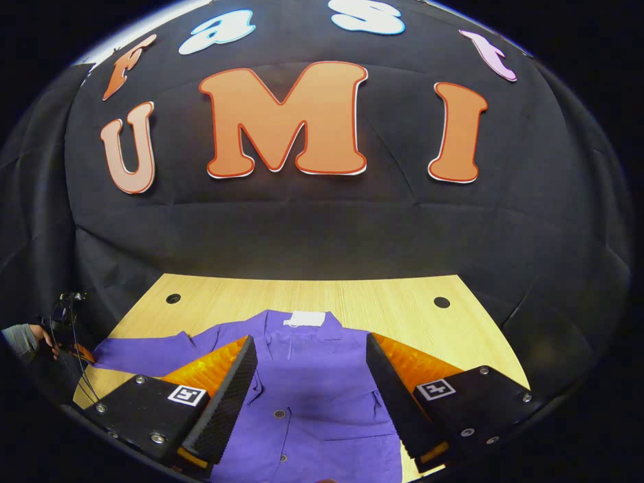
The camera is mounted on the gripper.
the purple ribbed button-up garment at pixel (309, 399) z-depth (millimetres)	302
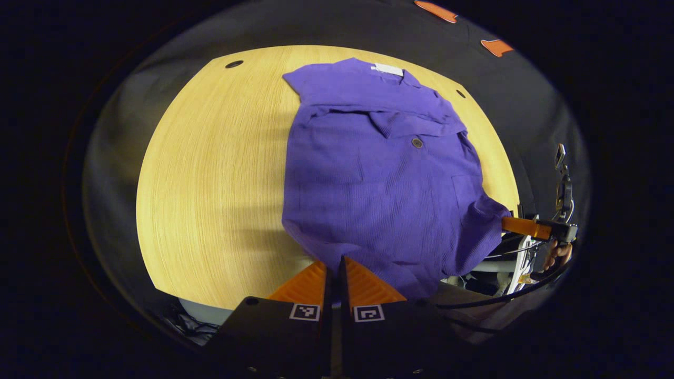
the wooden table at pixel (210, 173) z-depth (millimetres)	208
